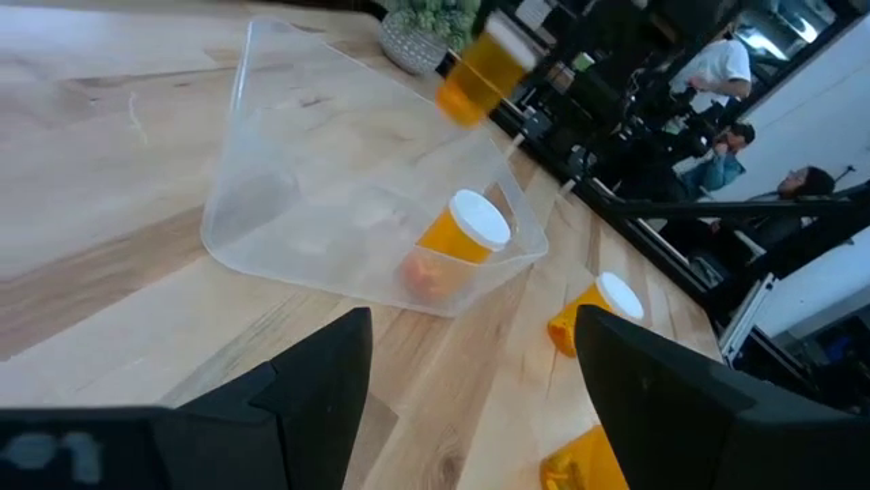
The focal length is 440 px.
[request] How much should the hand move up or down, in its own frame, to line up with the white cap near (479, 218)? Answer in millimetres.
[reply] Down: 21 millimetres.
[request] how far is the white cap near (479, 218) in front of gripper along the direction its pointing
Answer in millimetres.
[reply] About 170 millimetres.
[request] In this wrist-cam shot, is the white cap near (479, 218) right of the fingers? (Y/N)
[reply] Y.
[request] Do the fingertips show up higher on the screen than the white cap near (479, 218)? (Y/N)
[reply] N.
